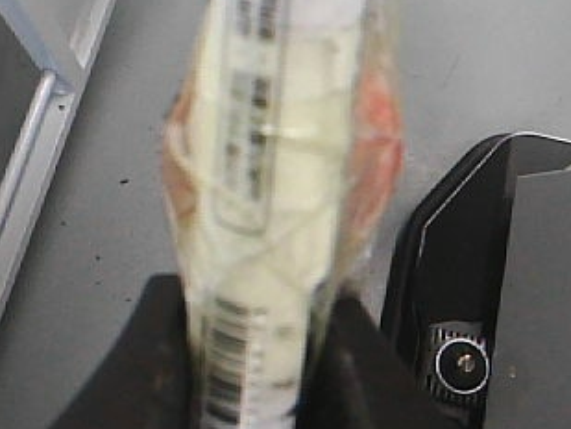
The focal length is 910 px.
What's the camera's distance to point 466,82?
about 111.1 cm
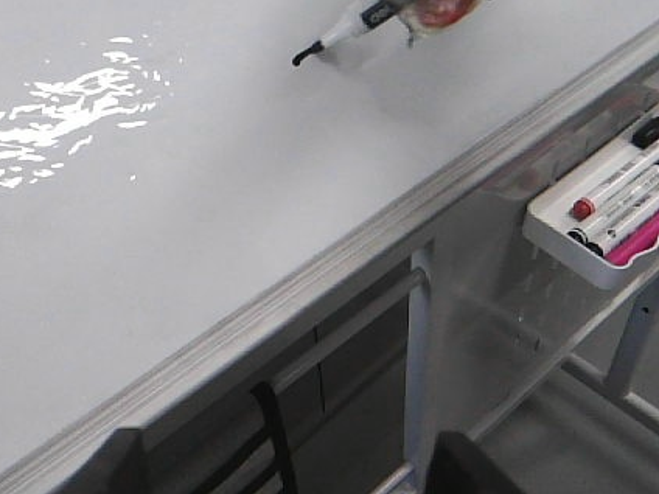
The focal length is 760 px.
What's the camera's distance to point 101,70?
about 30.6 cm
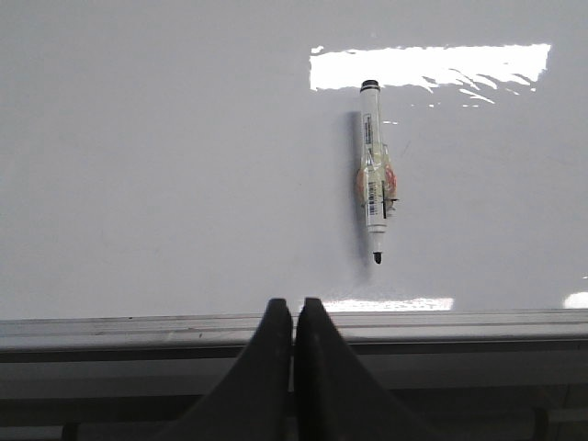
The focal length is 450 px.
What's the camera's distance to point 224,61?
about 36.2 cm
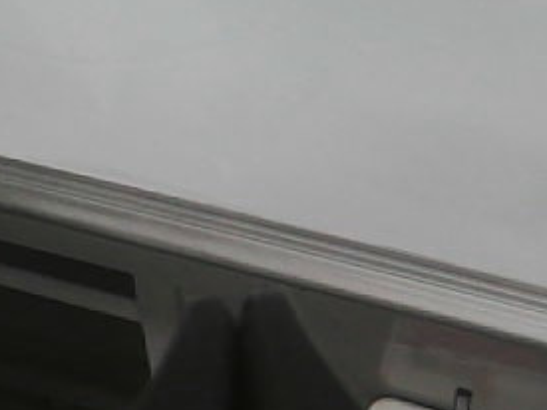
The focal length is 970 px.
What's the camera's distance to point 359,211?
about 33.1 cm
